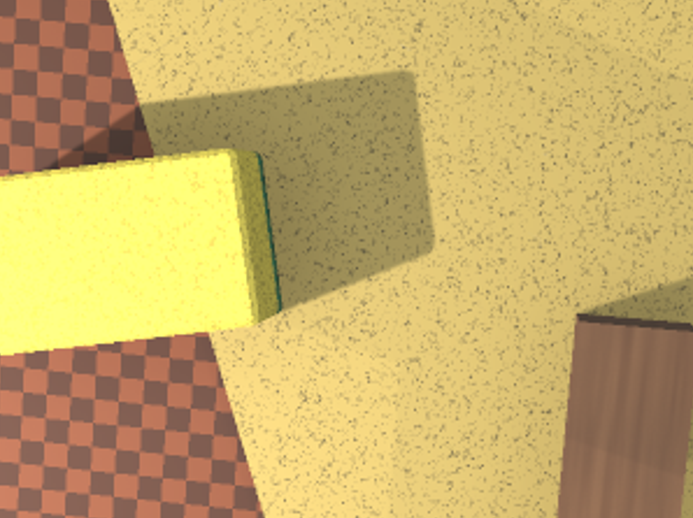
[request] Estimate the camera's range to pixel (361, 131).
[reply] 43.8 cm from the camera.
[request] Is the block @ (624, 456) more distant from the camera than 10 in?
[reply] yes
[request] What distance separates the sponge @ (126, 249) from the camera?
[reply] Maybe 41.1 cm.
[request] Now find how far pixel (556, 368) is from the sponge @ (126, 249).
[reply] roughly 15.6 cm
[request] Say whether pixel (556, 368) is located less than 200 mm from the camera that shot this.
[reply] no
